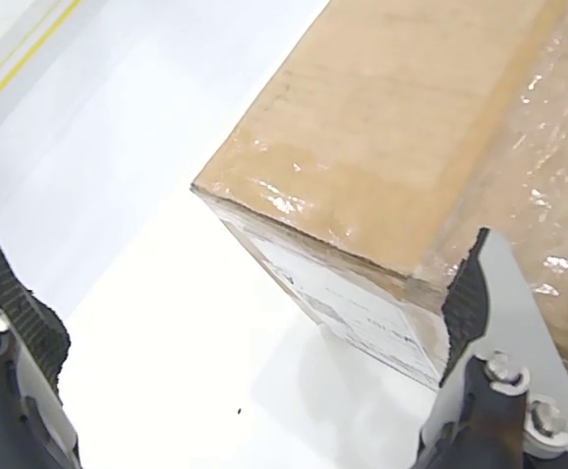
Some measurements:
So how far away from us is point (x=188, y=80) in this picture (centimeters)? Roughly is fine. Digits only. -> 168
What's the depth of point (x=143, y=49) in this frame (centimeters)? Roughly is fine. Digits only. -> 191
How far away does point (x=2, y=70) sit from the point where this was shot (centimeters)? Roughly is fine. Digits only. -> 245
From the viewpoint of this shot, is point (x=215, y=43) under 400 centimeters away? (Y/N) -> Y
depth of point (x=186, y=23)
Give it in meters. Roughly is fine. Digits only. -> 1.88
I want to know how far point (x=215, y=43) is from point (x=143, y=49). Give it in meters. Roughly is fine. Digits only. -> 0.39
